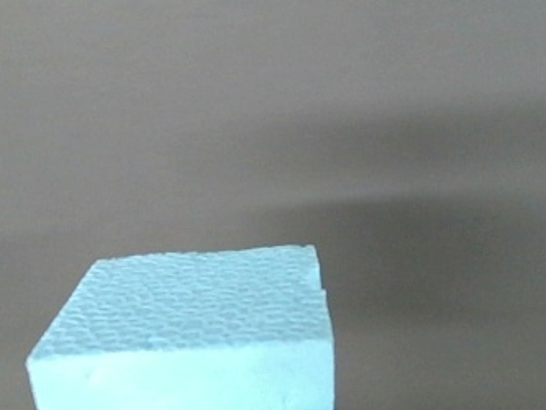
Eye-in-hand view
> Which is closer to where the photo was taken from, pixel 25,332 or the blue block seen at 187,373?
blue block seen at 187,373
